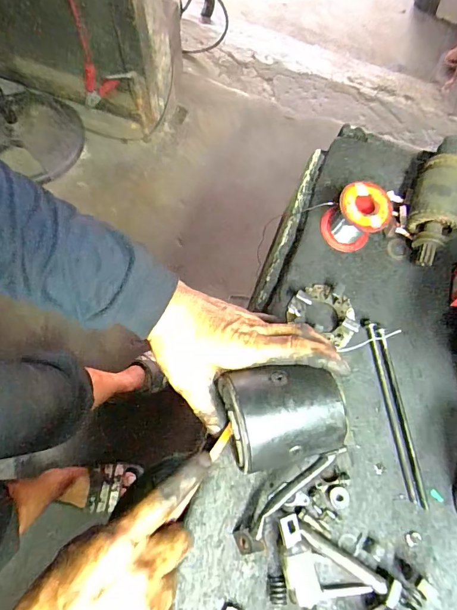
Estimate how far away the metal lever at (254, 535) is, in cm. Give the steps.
Edges: (238, 549), (346, 448)
Real size ~ 12.2 cm
Size in pixels = sqrt((346 - 238)**2 + (549 - 448)**2) = 148 px
Focal length ~ 400 px
Distance from the camera = focal length * real size / size in pixels = 400 * 12.2 / 148 = 33.0 cm
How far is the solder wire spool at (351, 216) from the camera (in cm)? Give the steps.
Edges: (380, 187), (332, 249)
Real size ~ 8.2 cm
Size in pixels = sqrt((380 - 332)**2 + (249 - 187)**2) = 78 px
Distance from the camera = focal length * real size / size in pixels = 400 * 8.2 / 78 = 42.1 cm
